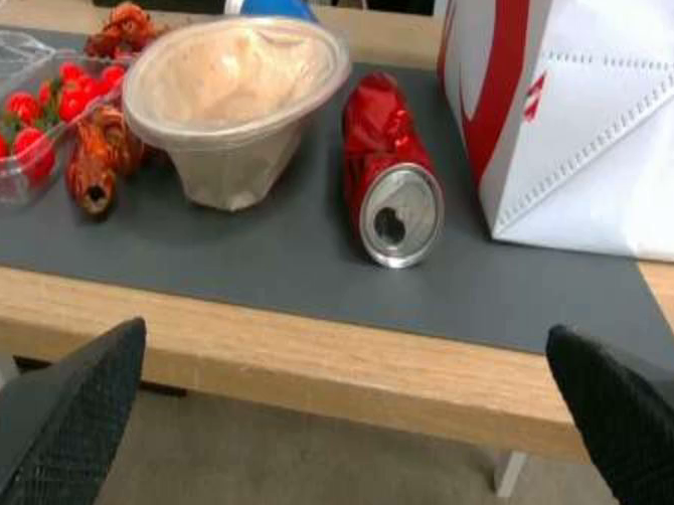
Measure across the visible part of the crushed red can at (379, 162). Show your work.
True size ≈ 13.0 cm
Edges: (353, 91), (417, 262)
Size in pixels = √((417 − 353)² + (262 − 91)²) = 183 px
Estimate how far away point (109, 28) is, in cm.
57.2
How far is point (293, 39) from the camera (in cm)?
44.1
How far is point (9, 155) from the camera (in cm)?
38.3
